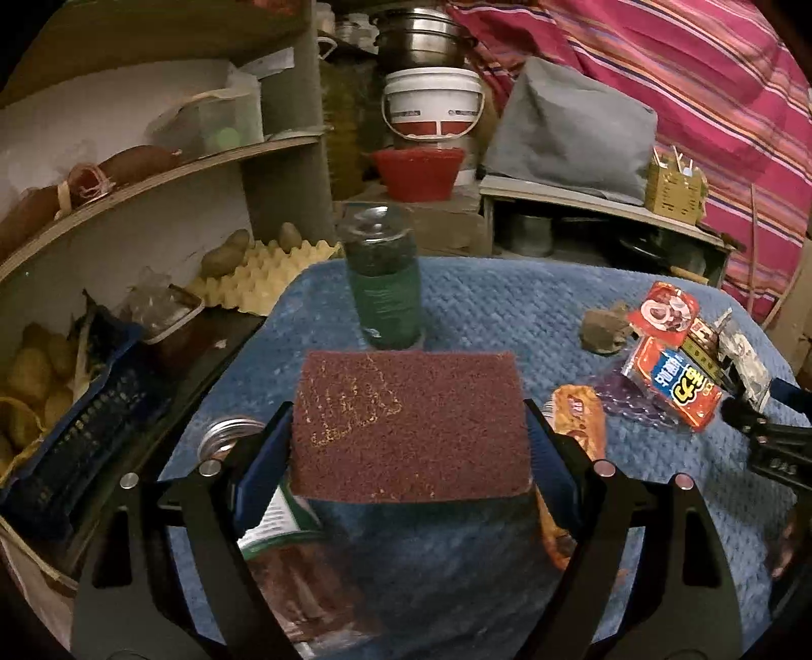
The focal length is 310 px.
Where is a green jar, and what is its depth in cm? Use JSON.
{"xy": [376, 237], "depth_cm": 20.0}
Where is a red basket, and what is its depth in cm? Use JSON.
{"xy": [418, 172], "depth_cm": 66.0}
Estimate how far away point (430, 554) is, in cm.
14.0
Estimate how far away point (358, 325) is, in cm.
32.1
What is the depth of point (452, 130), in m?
0.759
